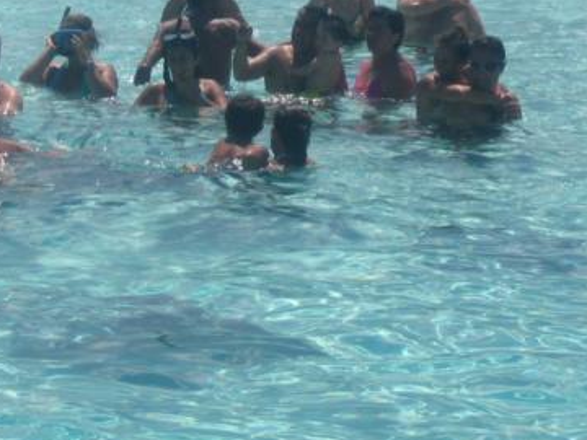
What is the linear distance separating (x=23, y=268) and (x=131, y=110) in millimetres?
3080

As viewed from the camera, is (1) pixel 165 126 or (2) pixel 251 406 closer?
(2) pixel 251 406

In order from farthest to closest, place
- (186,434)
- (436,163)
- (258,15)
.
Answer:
1. (258,15)
2. (436,163)
3. (186,434)

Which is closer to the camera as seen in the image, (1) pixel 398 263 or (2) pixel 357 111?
(1) pixel 398 263

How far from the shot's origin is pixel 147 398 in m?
6.48

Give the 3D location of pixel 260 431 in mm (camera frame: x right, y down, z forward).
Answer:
(-127, 810, 6221)

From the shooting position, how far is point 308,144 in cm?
993

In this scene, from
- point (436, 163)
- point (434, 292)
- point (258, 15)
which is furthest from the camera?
point (258, 15)

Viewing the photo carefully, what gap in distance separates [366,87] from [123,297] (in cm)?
396

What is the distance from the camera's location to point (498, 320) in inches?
288

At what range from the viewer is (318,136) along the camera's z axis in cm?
1035

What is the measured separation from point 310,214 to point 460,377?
7.60 ft

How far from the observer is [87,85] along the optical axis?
36.9 feet

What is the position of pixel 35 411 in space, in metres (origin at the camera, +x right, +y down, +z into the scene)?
(-1.01, 0.75, 6.37)

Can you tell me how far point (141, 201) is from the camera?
9.04 metres

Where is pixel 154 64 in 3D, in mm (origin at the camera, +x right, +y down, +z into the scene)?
(-985, -1102, 11376)

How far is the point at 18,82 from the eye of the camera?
12.0 metres

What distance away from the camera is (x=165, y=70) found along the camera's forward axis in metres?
10.6

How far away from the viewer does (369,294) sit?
767cm

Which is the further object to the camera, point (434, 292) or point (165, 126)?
point (165, 126)

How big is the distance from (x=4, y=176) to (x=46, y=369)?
8.87ft

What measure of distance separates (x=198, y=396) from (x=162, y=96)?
4.49 metres

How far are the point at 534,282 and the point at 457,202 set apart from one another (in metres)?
1.38
